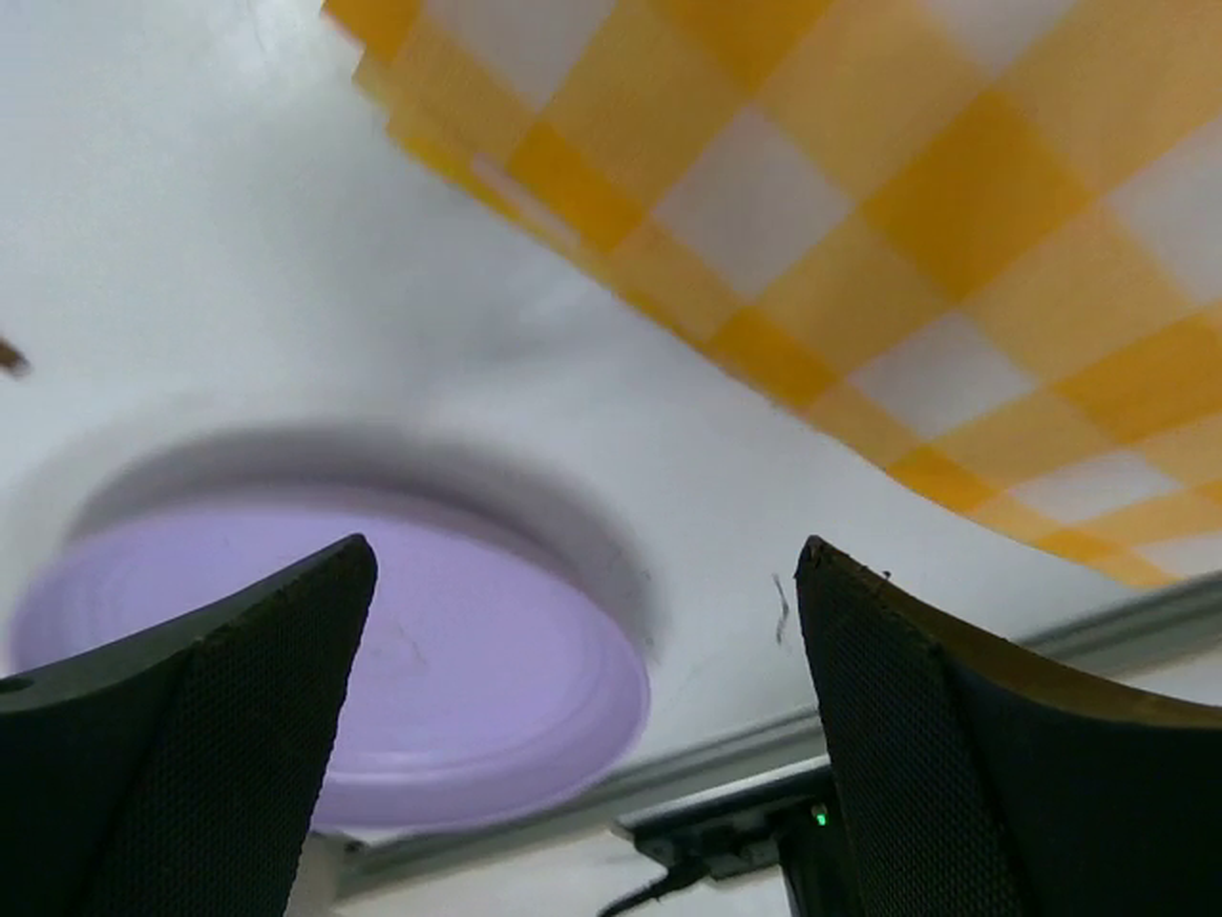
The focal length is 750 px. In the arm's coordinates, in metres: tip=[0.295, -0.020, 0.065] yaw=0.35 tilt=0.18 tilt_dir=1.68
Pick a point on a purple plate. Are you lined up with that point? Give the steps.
Purple plate: at (499, 692)
Spot straight below the gripper: (579, 387)
Gap right in the picture ≈ -0.034 m
Gap up in the picture ≈ -0.146 m
Picture right, in the arm's axes = (cos(yaw), sin(yaw)) = (cos(0.35), sin(0.35)) = (0.939, 0.343)
Picture up, in the arm's axes = (-sin(yaw), cos(yaw)) = (-0.343, 0.939)
Move = gap right · picture right + gap up · picture up = -0.034 · (0.939, 0.343) + (-0.146) · (-0.343, 0.939) = (0.018, -0.149) m
New position = tip + move = (0.295, -0.020) + (0.018, -0.149) = (0.313, -0.169) m
Length of the move = √(0.018² + (-0.149)²) = 0.150 m
Lined up (within 0.02 m)? 0.150 ≥ 0.02, so no
